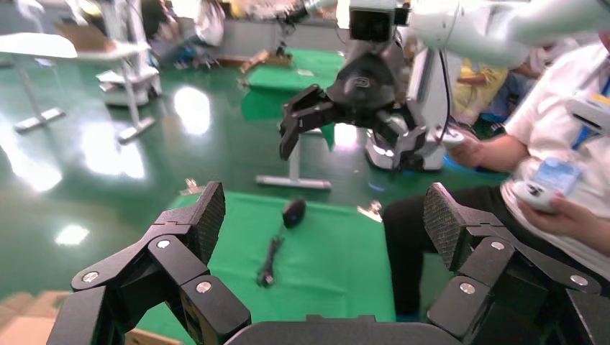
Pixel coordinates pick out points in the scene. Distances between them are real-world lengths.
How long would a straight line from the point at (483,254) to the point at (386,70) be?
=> Roughly 0.307 metres.
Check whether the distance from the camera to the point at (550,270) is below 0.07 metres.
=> No.
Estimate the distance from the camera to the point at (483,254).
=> Its depth is about 0.100 metres.
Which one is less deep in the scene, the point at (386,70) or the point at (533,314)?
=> The point at (533,314) is in front.
